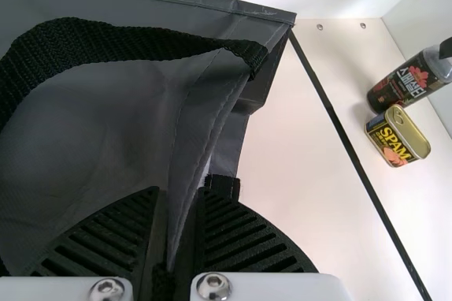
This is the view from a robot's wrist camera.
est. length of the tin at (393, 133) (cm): 9
